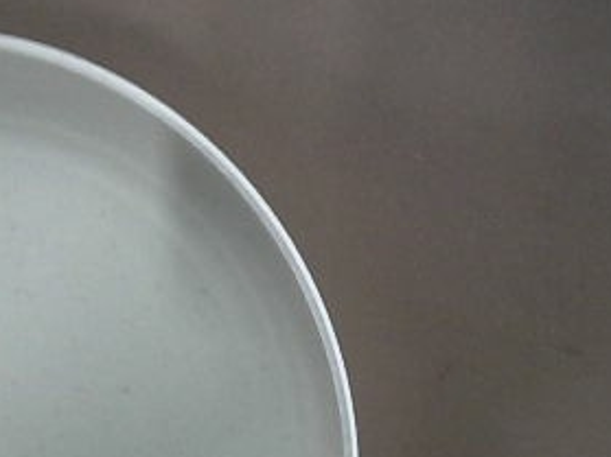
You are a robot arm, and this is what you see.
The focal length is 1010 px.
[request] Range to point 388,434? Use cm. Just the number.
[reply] 26.3
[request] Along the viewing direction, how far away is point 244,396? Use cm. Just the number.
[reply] 25.7
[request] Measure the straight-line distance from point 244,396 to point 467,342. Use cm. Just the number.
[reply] 5.8
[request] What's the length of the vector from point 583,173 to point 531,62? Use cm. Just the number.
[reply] 3.1
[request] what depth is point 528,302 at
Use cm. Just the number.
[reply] 25.4
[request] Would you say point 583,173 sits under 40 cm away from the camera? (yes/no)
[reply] Yes
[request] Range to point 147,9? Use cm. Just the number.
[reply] 26.3
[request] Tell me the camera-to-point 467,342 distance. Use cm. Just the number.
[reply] 25.7
